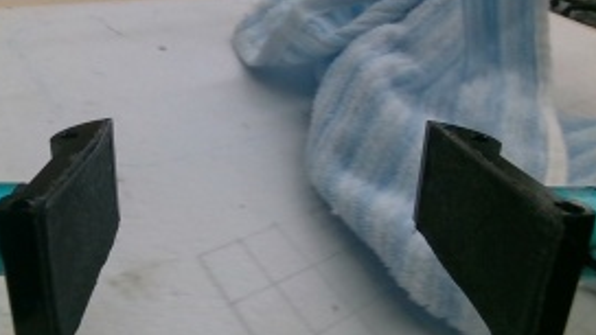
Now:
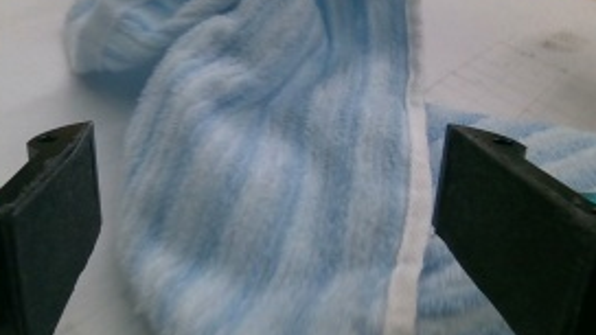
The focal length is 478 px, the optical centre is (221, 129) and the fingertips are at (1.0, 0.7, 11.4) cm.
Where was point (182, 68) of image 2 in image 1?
[365, 56]
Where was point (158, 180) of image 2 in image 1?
[351, 127]
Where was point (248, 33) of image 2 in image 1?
[416, 36]
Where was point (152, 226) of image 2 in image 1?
[343, 159]
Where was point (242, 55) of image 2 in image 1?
[409, 52]
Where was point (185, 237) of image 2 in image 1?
[370, 167]
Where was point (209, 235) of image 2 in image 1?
[390, 167]
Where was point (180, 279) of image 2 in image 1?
[369, 193]
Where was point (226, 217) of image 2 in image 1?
[404, 155]
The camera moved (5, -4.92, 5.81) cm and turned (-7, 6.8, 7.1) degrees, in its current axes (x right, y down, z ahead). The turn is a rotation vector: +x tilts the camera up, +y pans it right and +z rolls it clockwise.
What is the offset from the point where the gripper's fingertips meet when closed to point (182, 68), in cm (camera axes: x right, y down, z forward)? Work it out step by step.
In image 1: (365, 56)
Lens distortion: small
Corrected for the turn = (365, 56) rotated by (7, -6.8, -7.1) degrees = (295, -16)
Parallax in x = 295 - 182 = 113 px
Pixels from centre = 295 - 221 = 74 px
Depth = (focal length · move right - pixels from centre · move ahead) / parallax = (478 · 5 - 74 · 5.81) / 113 = (2390 - 429.94) / 113 = 1960.06 / 113 = 17.3 cm
Right of the camera = (x - centre x) · depth / focal length = (182 - 221) · 17.3 / 478 = -1.4 cm
Down from the camera = (y - centre y) · depth / focal length = (68 - 129) · 17.3 / 478 = -2.2 cm
Offset = (right, down, depth) - fingertips = (-1.4, -2.2, 17.3) - (1.0, 0.7, 11.4) = (-2.4, -2.9, 5.9) cm
Would closing now pinch that exact spot? no
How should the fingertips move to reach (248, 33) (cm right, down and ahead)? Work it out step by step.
In image 1: (416, 36)
Lens distortion: small
Corrected for the turn = (416, 36) rotated by (7, -6.8, -7.1) degrees = (342, -42)
Parallax in x = 342 - 248 = 94 px
Pixels from centre = 342 - 221 = 121 px
Depth = (focal length · move right - pixels from centre · move ahead) / parallax = (478 · 5 - 121 · 5.81) / 94 = (2390 - 703.01) / 94 = 1686.99 / 94 = 17.9 cm
Right of the camera = (x - centre x) · depth / focal length = (248 - 221) · 17.9 / 478 = 1.0 cm
Down from the camera = (y - centre y) · depth / focal length = (33 - 129) · 17.9 / 478 = -3.6 cm
Offset = (right, down, depth) - fingertips = (1.0, -3.6, 17.9) - (1.0, 0.7, 11.4) = (0.0, -4.3, 6.5) cm
Would closing now pinch that exact spot? no
